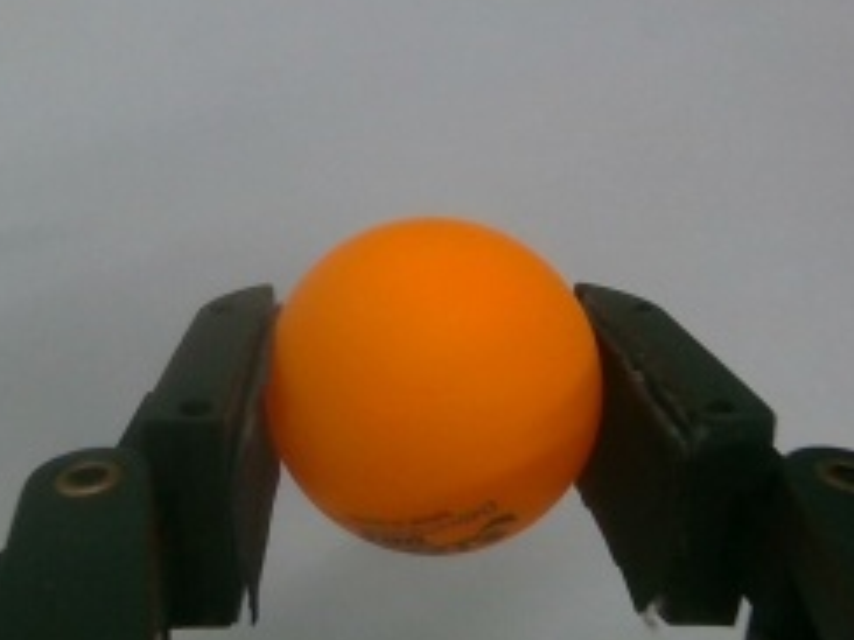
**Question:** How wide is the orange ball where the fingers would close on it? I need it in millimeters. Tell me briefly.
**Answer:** To fit around the orange ball, the fingers should spread 34 millimetres.

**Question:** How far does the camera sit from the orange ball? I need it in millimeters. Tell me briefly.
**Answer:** The distance between the lens and the orange ball is 65 millimetres.

